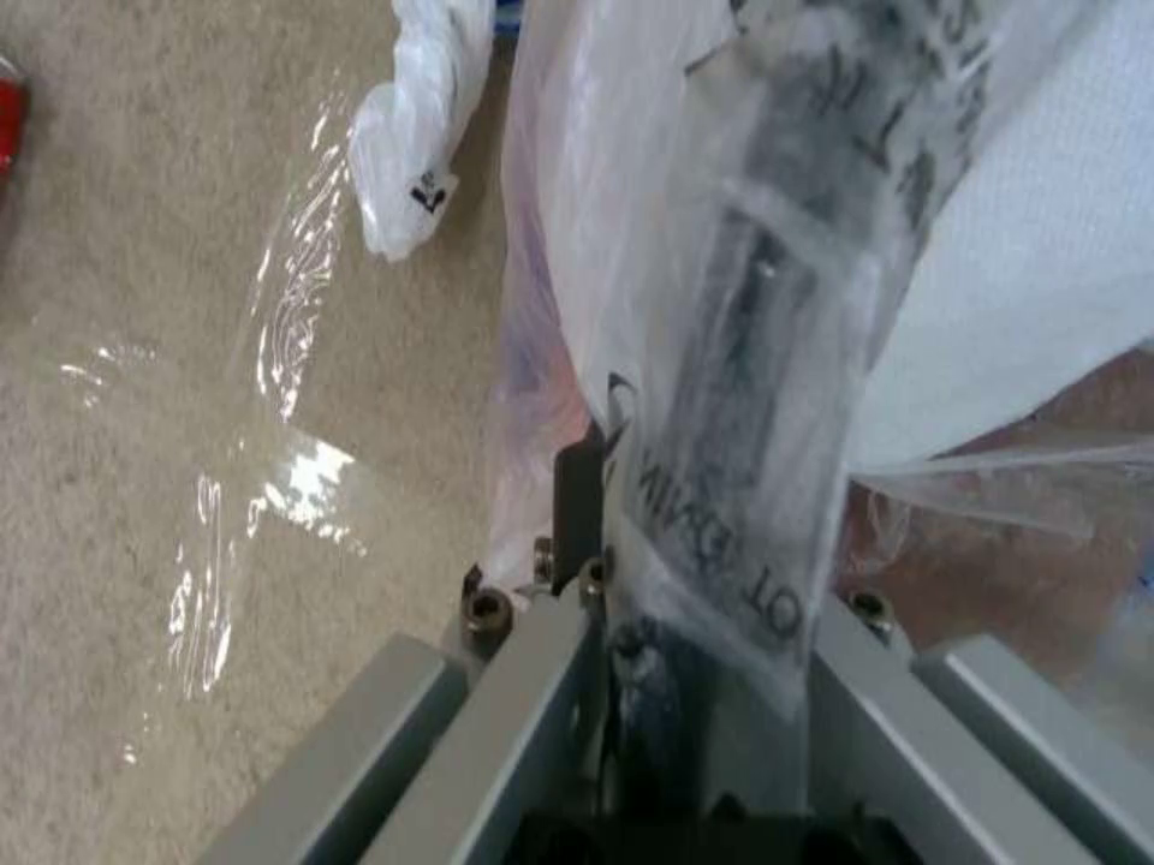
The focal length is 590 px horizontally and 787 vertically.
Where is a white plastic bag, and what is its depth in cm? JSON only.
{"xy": [410, 121], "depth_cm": 27.4}
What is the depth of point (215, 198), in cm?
32.8
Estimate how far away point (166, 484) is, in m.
0.340
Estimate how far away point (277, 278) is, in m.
0.332
